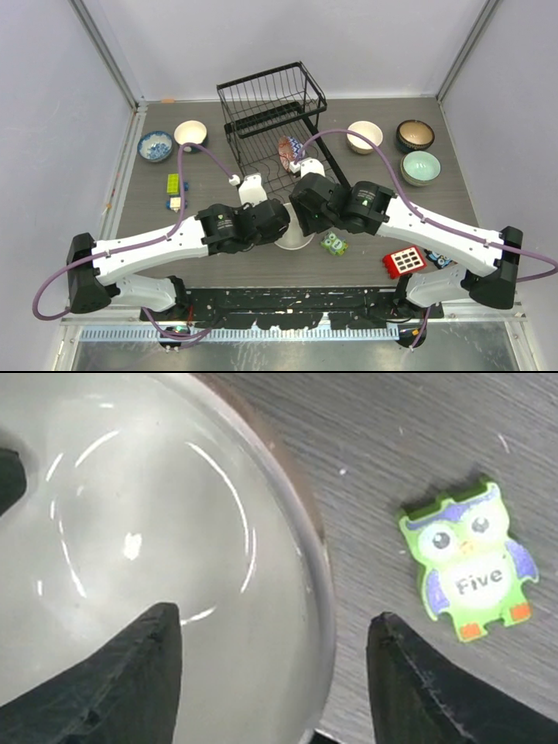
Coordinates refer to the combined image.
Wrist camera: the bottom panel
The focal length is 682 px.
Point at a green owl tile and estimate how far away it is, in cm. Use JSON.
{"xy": [467, 559], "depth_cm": 31.7}
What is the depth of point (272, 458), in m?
0.119
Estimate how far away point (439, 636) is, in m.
0.346
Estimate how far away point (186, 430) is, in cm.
17.0
